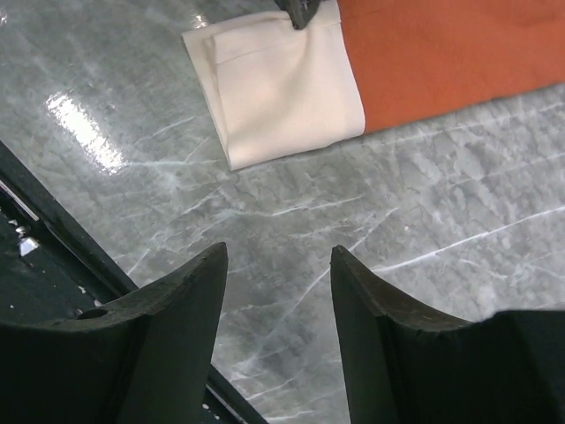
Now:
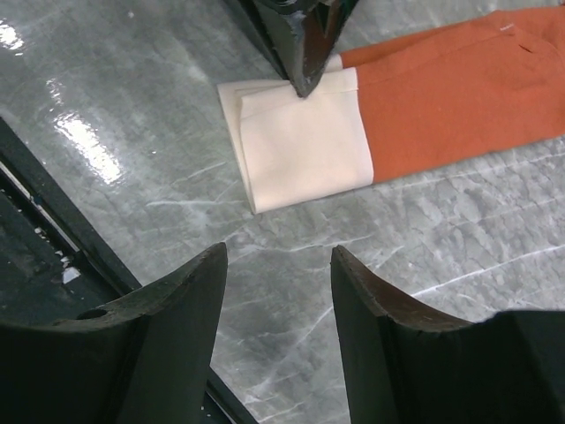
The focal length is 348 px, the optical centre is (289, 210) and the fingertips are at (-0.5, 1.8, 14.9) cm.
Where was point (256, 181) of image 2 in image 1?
[234, 136]
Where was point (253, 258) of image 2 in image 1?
[231, 224]
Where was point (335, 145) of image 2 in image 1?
[319, 91]
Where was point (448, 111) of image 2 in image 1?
[444, 51]
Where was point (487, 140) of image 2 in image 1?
[490, 84]
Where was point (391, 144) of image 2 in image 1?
[381, 89]
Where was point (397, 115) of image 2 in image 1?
[388, 54]
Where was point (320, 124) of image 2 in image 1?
[302, 68]
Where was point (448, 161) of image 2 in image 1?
[446, 109]
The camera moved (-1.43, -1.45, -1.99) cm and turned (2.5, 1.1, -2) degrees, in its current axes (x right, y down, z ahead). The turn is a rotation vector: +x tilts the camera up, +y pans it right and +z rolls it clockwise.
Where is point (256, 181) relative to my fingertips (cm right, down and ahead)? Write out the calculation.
In image 1: (234, 136)
Lens distortion: small
With the camera's turn undone = (234, 136) rotated by (-2.5, -1.1, 2) degrees = (230, 150)
Shift in y = 150 - 181 = -31 px
Pixels from centre = 150 - 210 = -60 px
Depth = (focal length * move down - pixels from centre * move ahead) / shift = (348 * (-1.45) - (-60) * (-1.99)) / (-31) = (-504.6 - 119.4) / (-31) = -624 / (-31) = 20.1 cm
Right of the camera = (x - centre x) * depth / focal length = (256 - 289) * 20.1 / 348 = -1.9 cm
Down from the camera = (y - centre y) * depth / focal length = (181 - 210) * 20.1 / 348 = -1.7 cm
Offset = (right, down, depth) - fingertips = (-1.9, -1.7, 20.1) - (-0.5, 1.8, 14.9) = (-1.4, -3.5, 5.2) cm
Between the fingers? no
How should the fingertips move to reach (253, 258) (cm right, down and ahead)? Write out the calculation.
In image 1: (231, 224)
Lens distortion: small
With the camera's turn undone = (231, 224) rotated by (-2.5, -1.1, 2) degrees = (223, 237)
Shift in x = 223 - 253 = -30 px
Pixels from centre = 223 - 289 = -66 px
Depth = (focal length * move right - pixels from centre * move ahead) / shift = (348 * (-1.43) - (-66) * (-1.99)) / (-30) = (-497.64 - 131.34) / (-30) = -628.98 / (-30) = 21.0 cm
Right of the camera = (x - centre x) * depth / focal length = (253 - 289) * 21.0 / 348 = -2.2 cm
Down from the camera = (y - centre y) * depth / focal length = (258 - 210) * 21.0 / 348 = 2.9 cm
Offset = (right, down, depth) - fingertips = (-2.2, 2.9, 21.0) - (-0.5, 1.8, 14.9) = (-1.7, 1.1, 6.1) cm
Between the fingers? no
